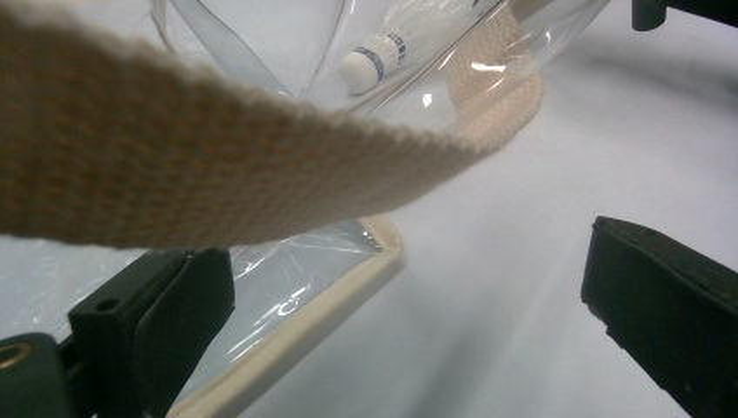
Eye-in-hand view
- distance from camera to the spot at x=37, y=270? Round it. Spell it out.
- six inches
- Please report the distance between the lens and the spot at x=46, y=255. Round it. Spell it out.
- six inches
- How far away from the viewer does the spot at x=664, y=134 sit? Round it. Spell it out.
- eleven inches
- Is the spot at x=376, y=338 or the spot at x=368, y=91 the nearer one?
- the spot at x=376, y=338
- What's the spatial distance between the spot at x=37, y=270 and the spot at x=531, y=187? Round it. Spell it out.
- nine inches
